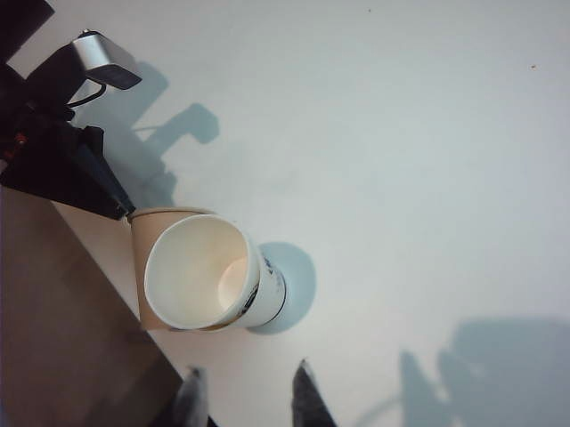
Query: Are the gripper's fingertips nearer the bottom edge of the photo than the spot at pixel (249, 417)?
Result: No.
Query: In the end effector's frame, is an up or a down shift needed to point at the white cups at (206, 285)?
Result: Shift down.
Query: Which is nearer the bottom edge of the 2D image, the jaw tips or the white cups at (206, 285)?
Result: The jaw tips are closer to the bottom edge than the white cups at (206, 285).
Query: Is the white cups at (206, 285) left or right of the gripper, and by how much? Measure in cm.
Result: 6.7 centimeters left, more or less.
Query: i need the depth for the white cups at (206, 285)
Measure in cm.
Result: Around 34.5 centimeters.
